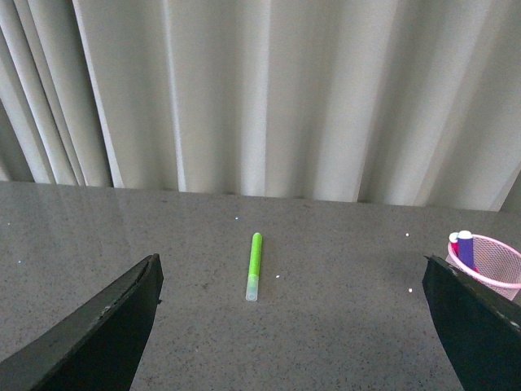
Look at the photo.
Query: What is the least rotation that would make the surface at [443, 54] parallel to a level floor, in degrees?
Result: 87°
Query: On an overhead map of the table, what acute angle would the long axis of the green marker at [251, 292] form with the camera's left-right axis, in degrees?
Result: 87°
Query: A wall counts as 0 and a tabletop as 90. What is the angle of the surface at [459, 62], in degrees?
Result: 6°
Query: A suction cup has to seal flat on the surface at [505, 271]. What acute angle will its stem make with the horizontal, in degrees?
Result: 17°
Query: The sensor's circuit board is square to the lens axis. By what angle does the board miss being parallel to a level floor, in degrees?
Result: 60°
